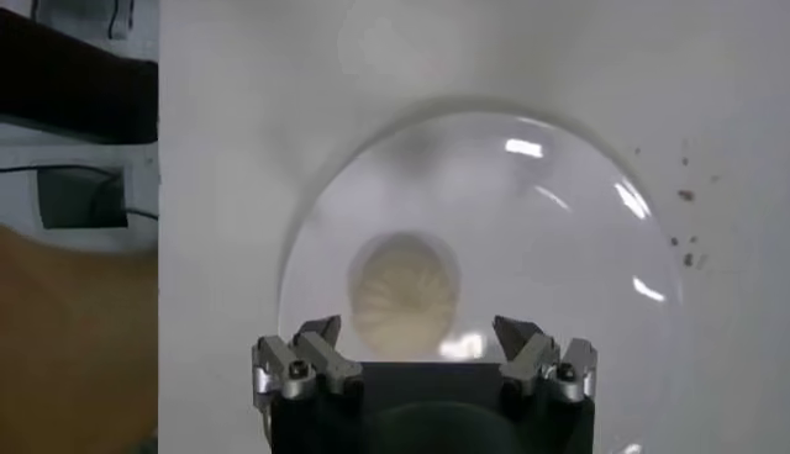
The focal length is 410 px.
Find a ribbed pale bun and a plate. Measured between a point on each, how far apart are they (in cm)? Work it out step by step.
Ribbed pale bun: at (404, 284), depth ≈ 32.4 cm
Plate: at (579, 309), depth ≈ 34.0 cm
Offset across the image ≈ 15.0 cm
Depth offset = 34.0 − 32.4 = 1.6 cm
Total distance = √(offset across the image² + depth offset²) = √(15.0² + 1.6²) = 15.1 cm
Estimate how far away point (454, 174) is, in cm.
32.8
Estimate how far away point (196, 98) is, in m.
0.33
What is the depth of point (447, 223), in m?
0.33
